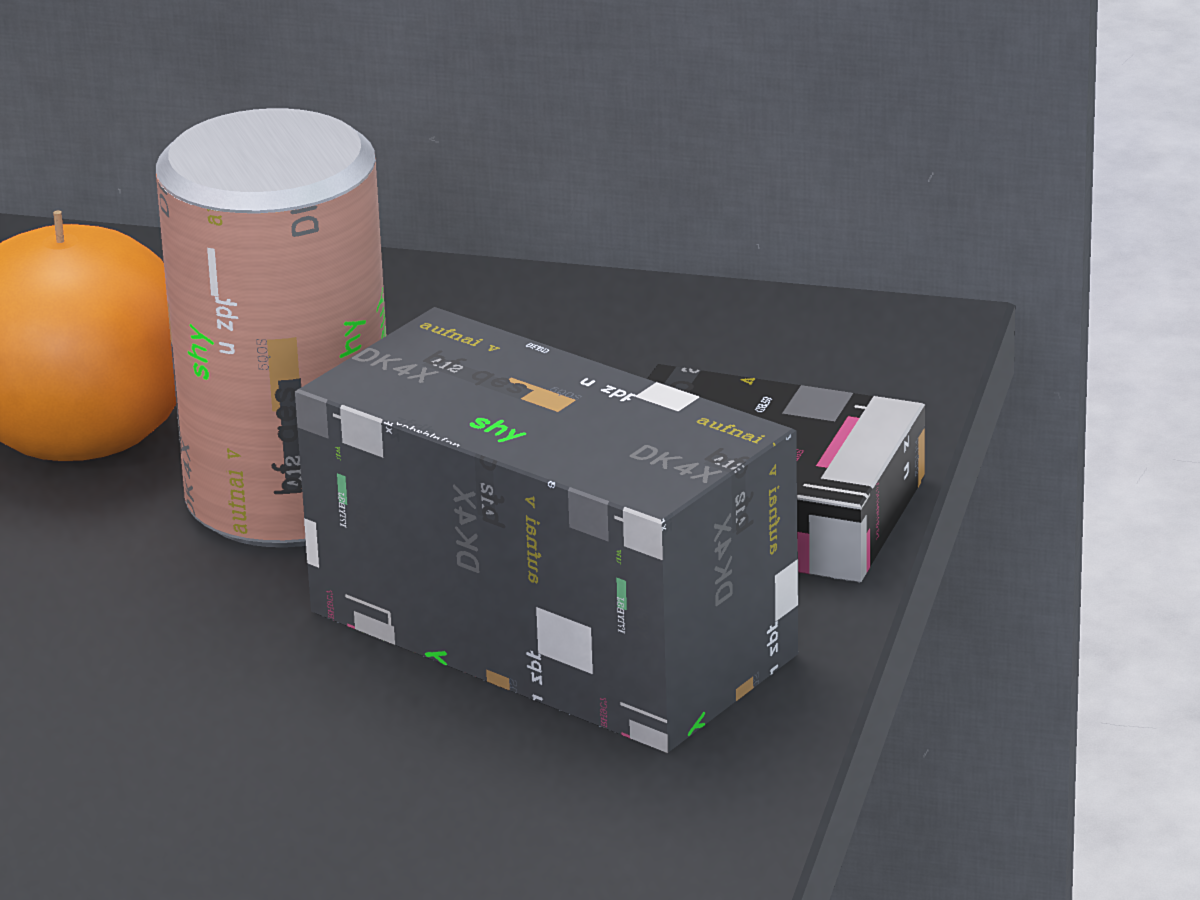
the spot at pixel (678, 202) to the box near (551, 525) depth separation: 0.36 m
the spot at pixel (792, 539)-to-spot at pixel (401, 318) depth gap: 0.22 m
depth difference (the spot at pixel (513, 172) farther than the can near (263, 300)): 0.30 m
